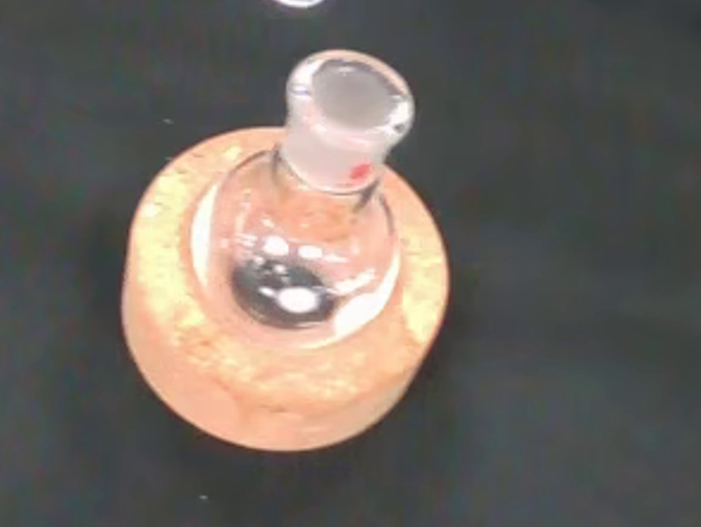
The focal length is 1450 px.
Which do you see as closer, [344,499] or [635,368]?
[344,499]

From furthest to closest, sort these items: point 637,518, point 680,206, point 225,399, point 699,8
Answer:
point 699,8 → point 680,206 → point 637,518 → point 225,399

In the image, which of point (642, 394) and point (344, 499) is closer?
point (344, 499)

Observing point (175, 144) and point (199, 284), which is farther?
point (175, 144)

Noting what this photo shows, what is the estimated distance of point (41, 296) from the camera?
0.370 meters

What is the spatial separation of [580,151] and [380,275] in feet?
0.356

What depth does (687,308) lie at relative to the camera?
41.3 centimetres

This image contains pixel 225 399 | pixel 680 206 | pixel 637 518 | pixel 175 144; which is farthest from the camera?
pixel 680 206

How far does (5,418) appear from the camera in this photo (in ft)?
1.154

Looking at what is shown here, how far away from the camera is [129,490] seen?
34.9 cm

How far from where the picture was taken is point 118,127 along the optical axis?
0.401 metres

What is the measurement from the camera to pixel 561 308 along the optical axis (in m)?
0.403

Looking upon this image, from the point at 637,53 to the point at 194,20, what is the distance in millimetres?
141

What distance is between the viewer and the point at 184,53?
0.419 meters

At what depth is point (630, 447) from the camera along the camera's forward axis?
38.5 cm

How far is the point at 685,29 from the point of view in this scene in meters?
0.470

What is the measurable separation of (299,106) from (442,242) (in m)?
0.107

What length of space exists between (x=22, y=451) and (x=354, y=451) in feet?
0.262

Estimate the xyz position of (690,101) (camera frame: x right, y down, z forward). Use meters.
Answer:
(0.107, -0.051, 0.454)

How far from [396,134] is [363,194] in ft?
0.074

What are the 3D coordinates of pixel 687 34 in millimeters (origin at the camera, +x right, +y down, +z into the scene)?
(110, -75, 469)

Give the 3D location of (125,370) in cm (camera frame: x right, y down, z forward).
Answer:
(-5.6, 2.7, 36.5)

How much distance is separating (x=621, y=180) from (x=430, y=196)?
61 mm
